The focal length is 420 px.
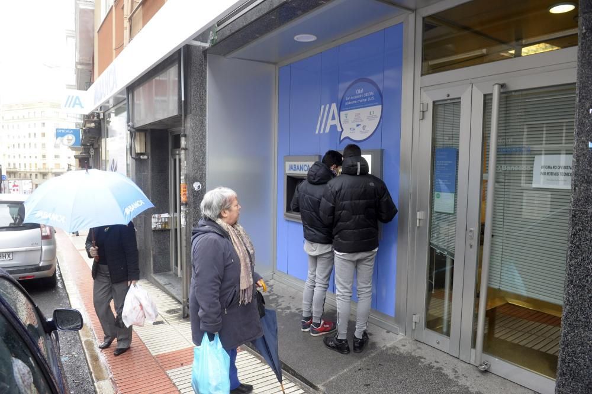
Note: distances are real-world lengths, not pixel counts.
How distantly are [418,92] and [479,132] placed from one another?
2.56ft

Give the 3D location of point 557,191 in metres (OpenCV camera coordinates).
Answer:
(1.91, -0.04, 3.06)

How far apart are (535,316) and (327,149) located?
9.49 feet

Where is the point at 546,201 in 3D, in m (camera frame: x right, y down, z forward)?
(1.88, 0.03, 3.13)

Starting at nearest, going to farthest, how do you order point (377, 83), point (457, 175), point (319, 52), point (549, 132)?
point (549, 132)
point (457, 175)
point (377, 83)
point (319, 52)

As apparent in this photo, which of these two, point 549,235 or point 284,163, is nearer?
point 549,235

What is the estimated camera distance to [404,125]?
164 inches

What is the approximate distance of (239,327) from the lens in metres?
3.00

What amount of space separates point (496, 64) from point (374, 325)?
2.85 m

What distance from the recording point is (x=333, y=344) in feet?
13.4

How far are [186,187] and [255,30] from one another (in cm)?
217

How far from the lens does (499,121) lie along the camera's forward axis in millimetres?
3410

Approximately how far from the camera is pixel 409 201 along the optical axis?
4.14m

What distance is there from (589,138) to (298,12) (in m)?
2.83

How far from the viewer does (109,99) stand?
9008mm

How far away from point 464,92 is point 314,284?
241 cm

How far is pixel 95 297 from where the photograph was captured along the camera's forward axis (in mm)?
4273

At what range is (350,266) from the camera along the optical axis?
4.02 meters

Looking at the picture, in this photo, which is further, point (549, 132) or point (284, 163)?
point (284, 163)

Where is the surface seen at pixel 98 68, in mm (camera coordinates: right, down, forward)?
(-5953, -3864, 12617)

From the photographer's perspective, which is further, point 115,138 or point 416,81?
point 115,138

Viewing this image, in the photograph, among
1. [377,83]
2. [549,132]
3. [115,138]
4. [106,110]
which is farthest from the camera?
[106,110]

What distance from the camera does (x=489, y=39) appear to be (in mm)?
3504
